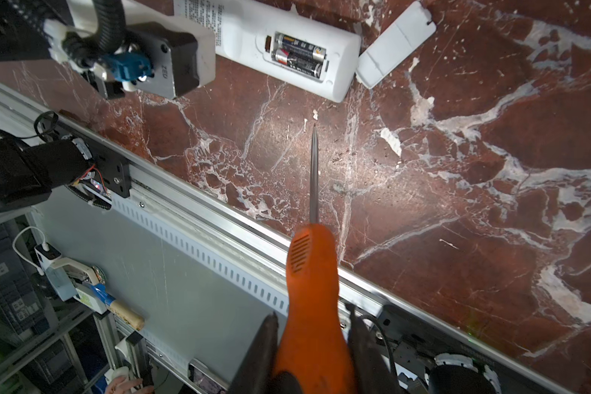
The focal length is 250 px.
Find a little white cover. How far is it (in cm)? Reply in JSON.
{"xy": [395, 44], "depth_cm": 19.2}
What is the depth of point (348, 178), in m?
0.252
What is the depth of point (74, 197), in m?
0.507
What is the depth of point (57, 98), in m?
0.405
